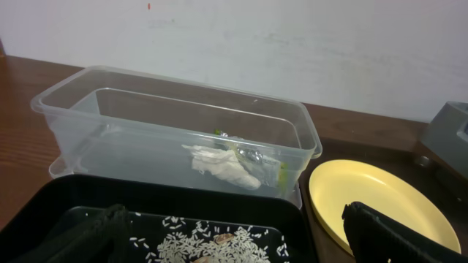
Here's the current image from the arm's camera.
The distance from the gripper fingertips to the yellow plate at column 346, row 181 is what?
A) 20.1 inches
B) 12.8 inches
B) 12.8 inches
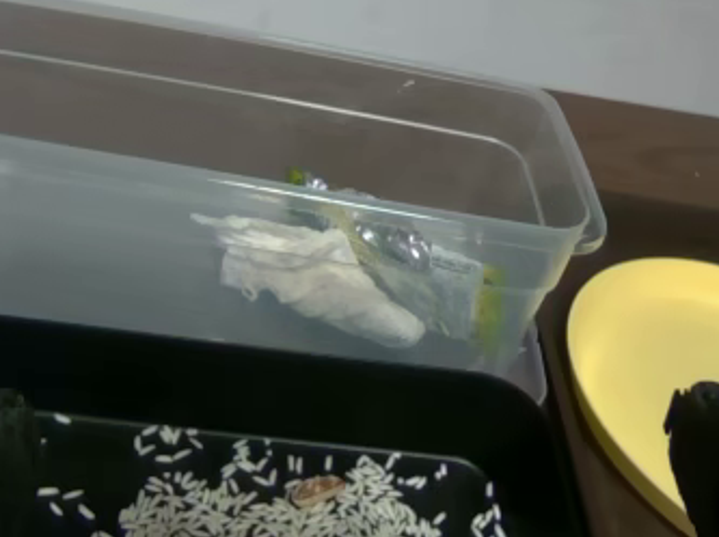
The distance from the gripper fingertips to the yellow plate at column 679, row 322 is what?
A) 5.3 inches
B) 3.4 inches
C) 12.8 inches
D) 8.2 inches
C) 12.8 inches
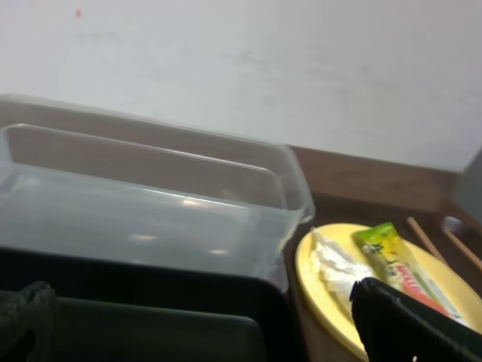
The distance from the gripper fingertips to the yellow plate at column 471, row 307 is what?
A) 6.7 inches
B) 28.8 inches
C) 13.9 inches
C) 13.9 inches
